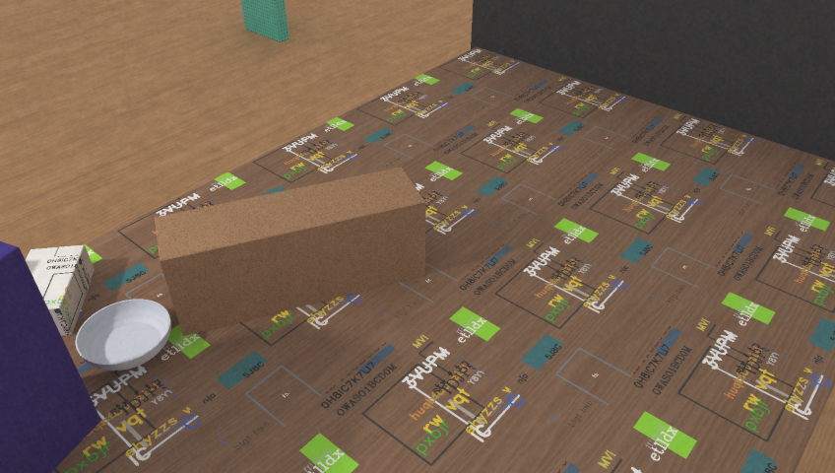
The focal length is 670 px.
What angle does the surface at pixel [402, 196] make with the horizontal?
0 deg.
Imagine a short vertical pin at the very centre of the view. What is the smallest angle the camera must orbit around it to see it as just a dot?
52 deg.
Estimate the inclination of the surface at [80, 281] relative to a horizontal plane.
90 deg.
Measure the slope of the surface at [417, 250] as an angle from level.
90 deg.
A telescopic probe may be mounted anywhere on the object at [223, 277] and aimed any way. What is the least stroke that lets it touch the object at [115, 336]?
0.7cm.
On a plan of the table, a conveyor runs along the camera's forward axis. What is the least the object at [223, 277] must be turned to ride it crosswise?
21 deg.
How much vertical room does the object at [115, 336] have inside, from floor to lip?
2.0cm.
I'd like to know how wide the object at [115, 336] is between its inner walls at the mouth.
8.2cm.
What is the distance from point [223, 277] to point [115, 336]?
12.4cm.
